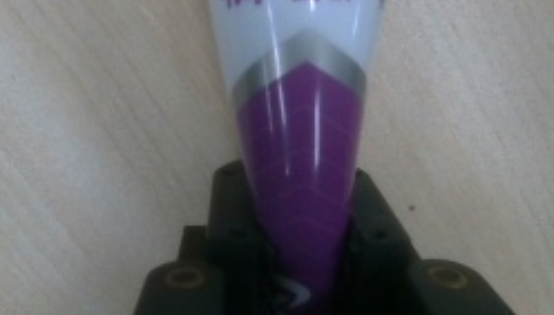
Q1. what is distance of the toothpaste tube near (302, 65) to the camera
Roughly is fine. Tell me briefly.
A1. The toothpaste tube near (302, 65) appears at a camera distance of 7 cm.

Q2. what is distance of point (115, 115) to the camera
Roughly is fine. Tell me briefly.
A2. Point (115, 115) appears at a camera distance of 10 cm.

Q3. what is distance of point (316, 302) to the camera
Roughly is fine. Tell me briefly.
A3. Point (316, 302) appears at a camera distance of 8 cm.

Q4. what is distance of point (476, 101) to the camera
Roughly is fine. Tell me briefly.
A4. Point (476, 101) appears at a camera distance of 11 cm.

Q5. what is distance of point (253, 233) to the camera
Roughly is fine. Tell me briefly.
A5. Point (253, 233) appears at a camera distance of 7 cm.

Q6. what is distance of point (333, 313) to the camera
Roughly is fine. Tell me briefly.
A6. Point (333, 313) appears at a camera distance of 8 cm.

